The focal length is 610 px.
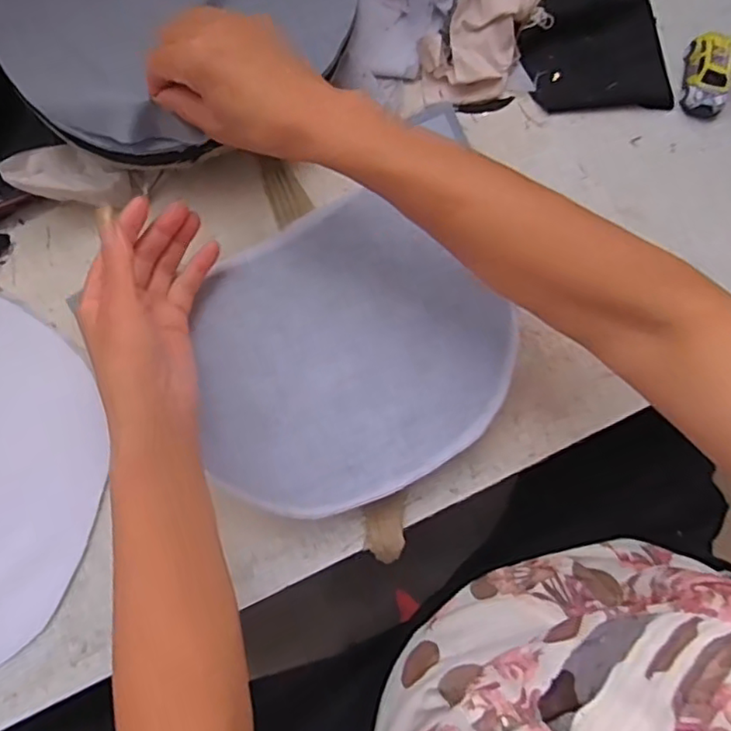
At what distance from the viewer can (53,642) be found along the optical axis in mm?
407

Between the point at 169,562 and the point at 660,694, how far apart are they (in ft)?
0.714

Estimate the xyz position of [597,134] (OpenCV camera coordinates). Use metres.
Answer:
(0.176, -0.181, 0.465)

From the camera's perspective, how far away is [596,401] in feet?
1.438

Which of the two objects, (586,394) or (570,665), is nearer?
(570,665)

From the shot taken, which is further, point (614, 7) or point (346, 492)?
point (614, 7)

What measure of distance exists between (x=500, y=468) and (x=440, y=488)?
43mm

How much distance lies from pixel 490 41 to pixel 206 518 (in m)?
0.396

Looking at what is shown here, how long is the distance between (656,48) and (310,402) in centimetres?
39.0

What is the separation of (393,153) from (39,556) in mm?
359

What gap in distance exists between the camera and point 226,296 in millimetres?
396

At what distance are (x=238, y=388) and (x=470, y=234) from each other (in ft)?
0.573

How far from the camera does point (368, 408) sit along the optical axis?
0.398 meters

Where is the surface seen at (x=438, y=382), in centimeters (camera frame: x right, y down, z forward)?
(4.4, 0.7, 40.1)

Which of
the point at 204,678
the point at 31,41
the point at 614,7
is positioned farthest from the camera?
the point at 614,7

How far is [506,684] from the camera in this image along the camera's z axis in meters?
0.376

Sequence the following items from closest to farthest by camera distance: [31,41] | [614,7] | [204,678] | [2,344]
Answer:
[204,678] < [31,41] < [2,344] < [614,7]

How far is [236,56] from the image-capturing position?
0.946ft

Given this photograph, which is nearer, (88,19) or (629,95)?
(88,19)

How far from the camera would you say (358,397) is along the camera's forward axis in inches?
15.67

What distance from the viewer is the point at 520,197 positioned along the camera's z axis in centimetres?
31.6

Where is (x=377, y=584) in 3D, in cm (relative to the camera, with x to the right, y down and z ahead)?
(0.7, 25.7, 80.1)

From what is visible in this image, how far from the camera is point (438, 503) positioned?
43.5 cm
